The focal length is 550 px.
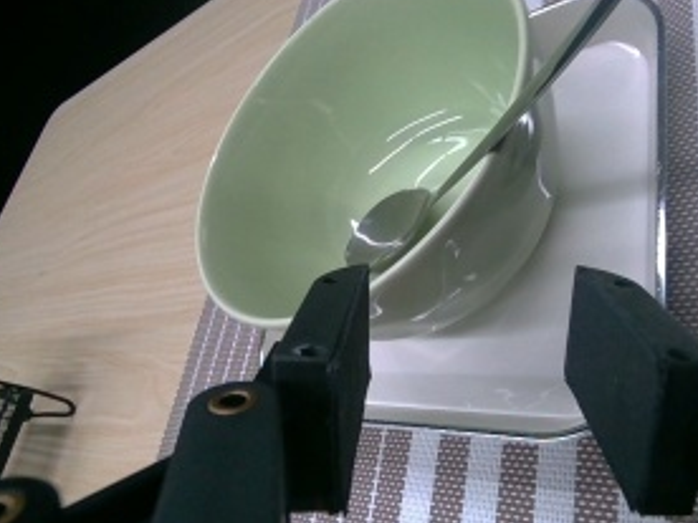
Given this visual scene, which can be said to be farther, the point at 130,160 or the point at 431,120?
the point at 130,160

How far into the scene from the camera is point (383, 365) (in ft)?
0.653

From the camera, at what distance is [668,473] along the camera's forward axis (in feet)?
0.222

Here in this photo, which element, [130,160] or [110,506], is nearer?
[110,506]

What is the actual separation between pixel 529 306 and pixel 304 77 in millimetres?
115

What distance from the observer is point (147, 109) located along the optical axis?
1.677 ft

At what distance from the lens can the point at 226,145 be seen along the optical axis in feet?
0.670

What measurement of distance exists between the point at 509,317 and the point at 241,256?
0.090 metres

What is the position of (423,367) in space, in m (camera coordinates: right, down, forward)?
(0.026, 0.036, 0.186)

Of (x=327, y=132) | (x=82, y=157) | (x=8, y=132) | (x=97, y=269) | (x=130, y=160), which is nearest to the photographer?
(x=327, y=132)

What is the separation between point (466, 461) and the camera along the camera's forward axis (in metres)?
0.165

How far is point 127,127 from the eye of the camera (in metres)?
0.527

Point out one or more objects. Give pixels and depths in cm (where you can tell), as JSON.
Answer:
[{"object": "smooth white tray", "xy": [600, 216], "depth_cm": 16.3}, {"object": "shiny metal spoon", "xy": [438, 185]}]

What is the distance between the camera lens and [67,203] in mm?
552

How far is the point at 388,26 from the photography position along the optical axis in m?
0.188

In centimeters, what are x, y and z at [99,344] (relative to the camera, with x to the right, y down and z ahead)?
(-15.9, 5.4, 37.5)

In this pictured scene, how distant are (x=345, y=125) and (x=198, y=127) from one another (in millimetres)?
235

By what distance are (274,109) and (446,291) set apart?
4.18 inches
